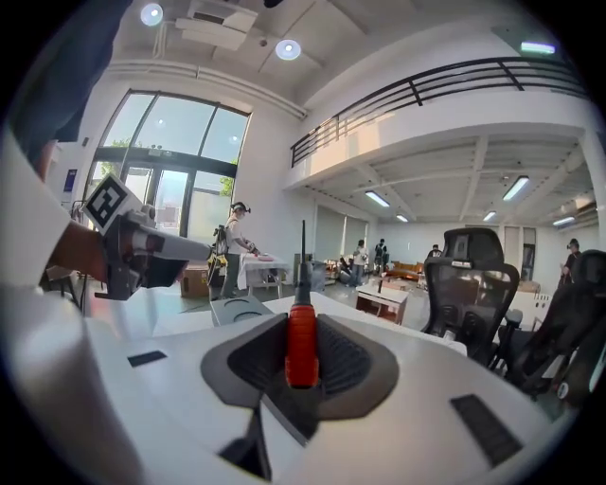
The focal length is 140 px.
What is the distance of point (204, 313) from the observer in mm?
451

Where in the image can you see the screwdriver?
[301, 344]

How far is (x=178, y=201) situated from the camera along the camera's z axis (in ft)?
7.760

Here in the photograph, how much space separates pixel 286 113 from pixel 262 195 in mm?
2764

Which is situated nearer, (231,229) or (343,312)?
(343,312)

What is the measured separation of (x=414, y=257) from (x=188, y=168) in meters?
7.933

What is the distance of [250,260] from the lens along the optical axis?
1879 mm

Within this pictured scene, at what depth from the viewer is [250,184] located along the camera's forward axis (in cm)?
306.6

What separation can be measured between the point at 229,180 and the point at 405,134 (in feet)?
11.361

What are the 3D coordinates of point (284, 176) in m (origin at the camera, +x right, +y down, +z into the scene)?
(-0.549, -1.759, 3.553)

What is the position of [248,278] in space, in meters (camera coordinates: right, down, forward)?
(-0.769, 0.476, 1.827)

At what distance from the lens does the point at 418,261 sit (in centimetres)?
496.5

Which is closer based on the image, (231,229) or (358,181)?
(231,229)

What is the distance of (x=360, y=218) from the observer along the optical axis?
19.132 feet

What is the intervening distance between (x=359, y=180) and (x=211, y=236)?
3684 millimetres

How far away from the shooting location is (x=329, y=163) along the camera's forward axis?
7.539 ft

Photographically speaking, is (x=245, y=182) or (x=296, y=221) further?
(x=296, y=221)

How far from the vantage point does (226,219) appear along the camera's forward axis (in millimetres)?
3051
